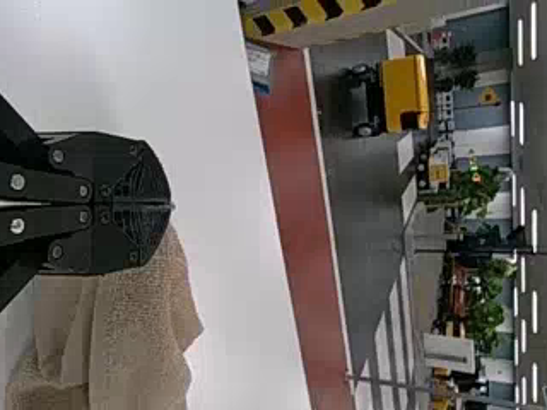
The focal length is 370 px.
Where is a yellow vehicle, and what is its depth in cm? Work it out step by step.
Location: (388, 86)
Endpoints: (385, 62), (394, 132)
Apparent size = √((394 - 385)² + (132 - 62)²) = 71 px
True size ≈ 70.0 cm
Depth = focal length × true size / apparent size = 370 × 70.0 / 71 = 364.8 cm
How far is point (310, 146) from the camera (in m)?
2.867
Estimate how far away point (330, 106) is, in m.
3.334
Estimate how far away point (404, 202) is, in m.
6.818
